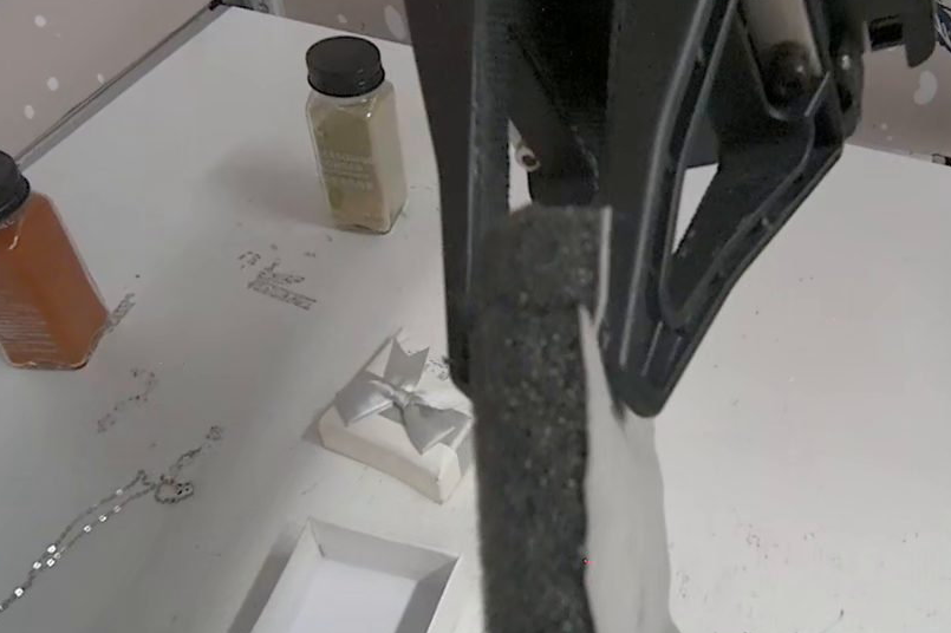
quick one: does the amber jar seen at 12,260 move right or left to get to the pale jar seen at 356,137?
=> Right.
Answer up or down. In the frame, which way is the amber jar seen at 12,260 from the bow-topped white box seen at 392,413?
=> Up.
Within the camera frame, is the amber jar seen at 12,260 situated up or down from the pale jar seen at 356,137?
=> Down.
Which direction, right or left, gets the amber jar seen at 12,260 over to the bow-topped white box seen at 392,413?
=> Right.
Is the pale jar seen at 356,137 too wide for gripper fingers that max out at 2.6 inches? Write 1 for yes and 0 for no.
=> 0
